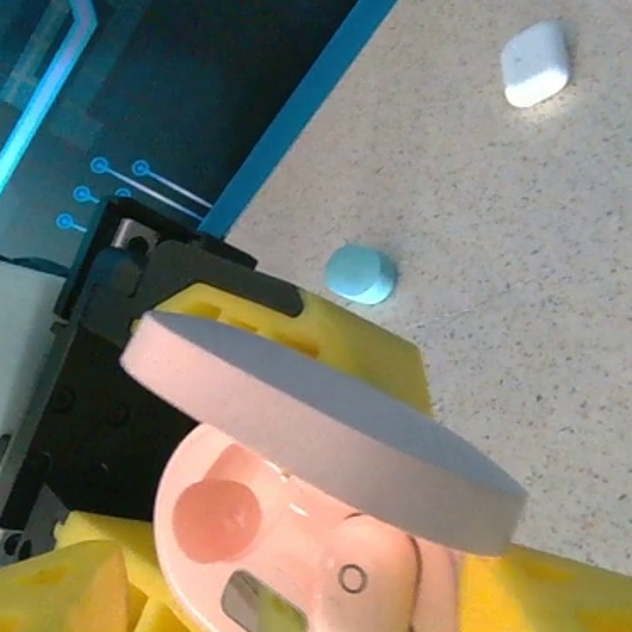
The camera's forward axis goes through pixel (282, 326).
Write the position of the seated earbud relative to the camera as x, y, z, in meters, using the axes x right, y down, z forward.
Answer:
0.012, 0.037, 0.093
